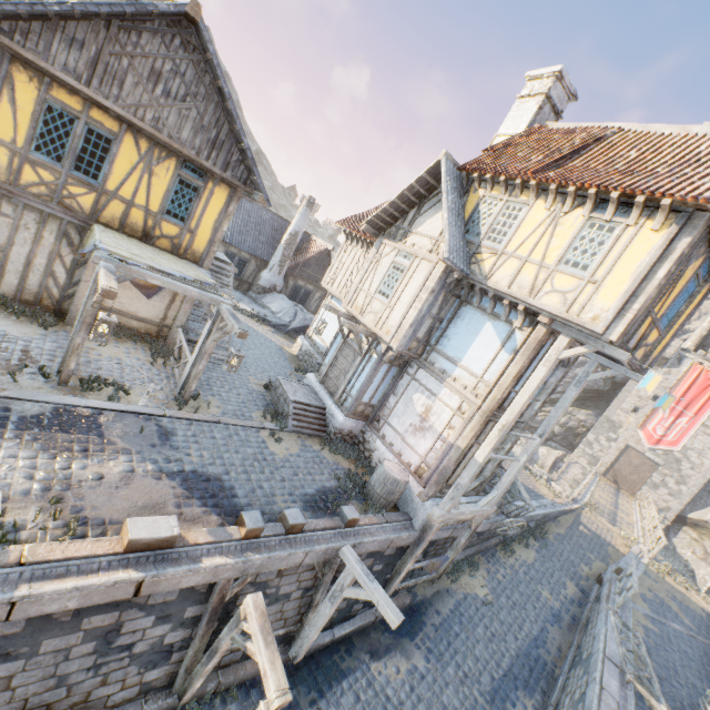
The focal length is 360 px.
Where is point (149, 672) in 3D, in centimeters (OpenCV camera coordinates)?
(-365, 564, 630)

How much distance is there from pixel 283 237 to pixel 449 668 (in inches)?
903

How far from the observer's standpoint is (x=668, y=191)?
7332 millimetres

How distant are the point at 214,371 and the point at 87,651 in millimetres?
8248

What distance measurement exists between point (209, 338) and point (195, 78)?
6.87m

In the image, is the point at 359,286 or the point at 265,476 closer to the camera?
the point at 265,476

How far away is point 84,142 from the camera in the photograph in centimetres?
902

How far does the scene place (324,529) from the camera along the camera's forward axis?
8141 millimetres

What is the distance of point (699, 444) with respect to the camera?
3177 centimetres

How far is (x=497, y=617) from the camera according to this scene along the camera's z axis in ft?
40.0

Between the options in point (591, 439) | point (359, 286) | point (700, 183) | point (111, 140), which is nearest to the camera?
point (700, 183)

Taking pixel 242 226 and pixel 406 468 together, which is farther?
pixel 242 226

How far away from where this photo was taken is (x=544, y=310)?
8789 millimetres

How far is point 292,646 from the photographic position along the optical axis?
336 inches

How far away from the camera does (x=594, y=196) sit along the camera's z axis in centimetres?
838

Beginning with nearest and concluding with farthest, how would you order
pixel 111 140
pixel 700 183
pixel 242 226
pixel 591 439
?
pixel 700 183
pixel 111 140
pixel 242 226
pixel 591 439

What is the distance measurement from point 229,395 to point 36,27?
31.7ft

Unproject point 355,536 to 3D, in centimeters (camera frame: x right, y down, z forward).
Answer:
(1, 442, 865)

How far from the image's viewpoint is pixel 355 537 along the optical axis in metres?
8.61

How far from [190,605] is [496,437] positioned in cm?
763

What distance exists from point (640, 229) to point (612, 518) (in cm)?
2234

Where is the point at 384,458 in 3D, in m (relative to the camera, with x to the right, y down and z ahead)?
(0.97, 3.41, 11.66)

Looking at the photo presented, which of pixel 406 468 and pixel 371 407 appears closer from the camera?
pixel 406 468
